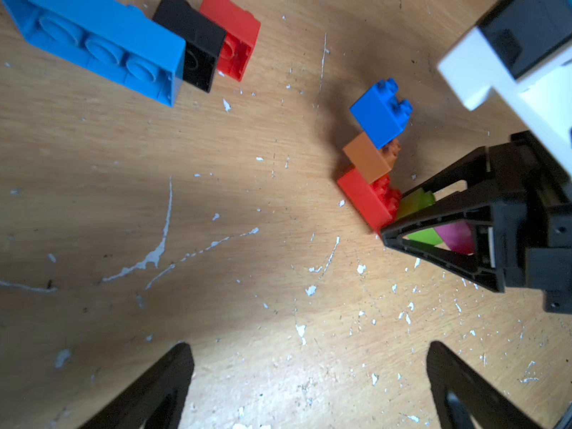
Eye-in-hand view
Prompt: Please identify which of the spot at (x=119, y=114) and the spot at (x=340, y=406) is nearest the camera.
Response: The spot at (x=119, y=114)

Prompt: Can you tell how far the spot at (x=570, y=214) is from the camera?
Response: 10.5 cm

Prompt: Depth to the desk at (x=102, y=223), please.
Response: 12.8 cm

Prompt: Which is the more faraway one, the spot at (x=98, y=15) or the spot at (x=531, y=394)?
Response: The spot at (x=531, y=394)

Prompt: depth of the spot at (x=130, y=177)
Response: 13.6 cm

